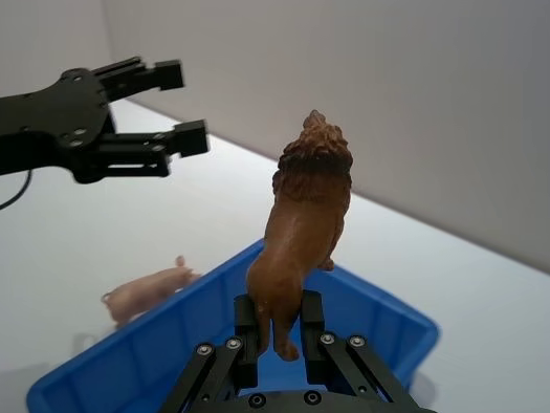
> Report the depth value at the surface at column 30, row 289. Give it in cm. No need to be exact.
45 centimeters
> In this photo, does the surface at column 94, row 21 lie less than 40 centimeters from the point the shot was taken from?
No
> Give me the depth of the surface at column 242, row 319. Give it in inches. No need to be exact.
6 inches
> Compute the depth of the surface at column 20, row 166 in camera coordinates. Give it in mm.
231 millimeters
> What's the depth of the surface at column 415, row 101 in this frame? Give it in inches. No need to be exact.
20 inches
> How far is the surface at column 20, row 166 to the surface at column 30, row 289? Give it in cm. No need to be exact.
28 centimeters
